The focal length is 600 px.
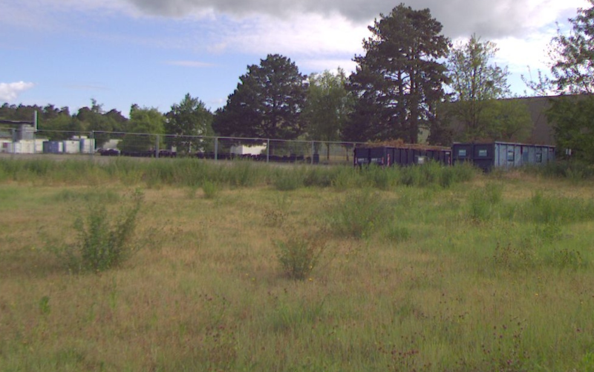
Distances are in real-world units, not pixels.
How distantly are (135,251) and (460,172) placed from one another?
18.6 m

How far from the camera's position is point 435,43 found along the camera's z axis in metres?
71.0

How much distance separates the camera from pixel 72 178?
20689 mm

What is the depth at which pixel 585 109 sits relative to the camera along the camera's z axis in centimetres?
2974

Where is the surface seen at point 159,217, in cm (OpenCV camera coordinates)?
(-265, 58, 1171)

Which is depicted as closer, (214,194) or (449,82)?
(214,194)

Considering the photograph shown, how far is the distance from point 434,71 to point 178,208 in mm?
59626

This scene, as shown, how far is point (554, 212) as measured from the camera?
11825 mm

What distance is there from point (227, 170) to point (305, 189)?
3436 millimetres

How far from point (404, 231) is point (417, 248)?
1249 mm

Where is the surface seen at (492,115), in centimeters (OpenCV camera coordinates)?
(2152, -747, 6524)

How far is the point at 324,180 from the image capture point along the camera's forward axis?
800 inches

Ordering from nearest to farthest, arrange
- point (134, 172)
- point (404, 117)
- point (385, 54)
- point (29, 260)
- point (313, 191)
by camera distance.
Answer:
1. point (29, 260)
2. point (313, 191)
3. point (134, 172)
4. point (404, 117)
5. point (385, 54)

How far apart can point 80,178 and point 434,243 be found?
15.3m

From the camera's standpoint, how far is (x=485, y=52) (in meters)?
66.2

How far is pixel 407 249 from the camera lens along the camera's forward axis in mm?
8822

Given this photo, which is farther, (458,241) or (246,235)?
(246,235)

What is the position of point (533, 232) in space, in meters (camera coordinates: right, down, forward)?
(3.88, 0.72, 9.83)

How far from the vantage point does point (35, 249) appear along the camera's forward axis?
8.24 meters

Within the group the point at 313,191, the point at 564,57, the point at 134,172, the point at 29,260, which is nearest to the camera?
the point at 29,260

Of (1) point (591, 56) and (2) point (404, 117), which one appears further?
(2) point (404, 117)

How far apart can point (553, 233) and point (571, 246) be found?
141 centimetres

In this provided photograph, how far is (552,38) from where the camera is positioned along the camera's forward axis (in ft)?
110
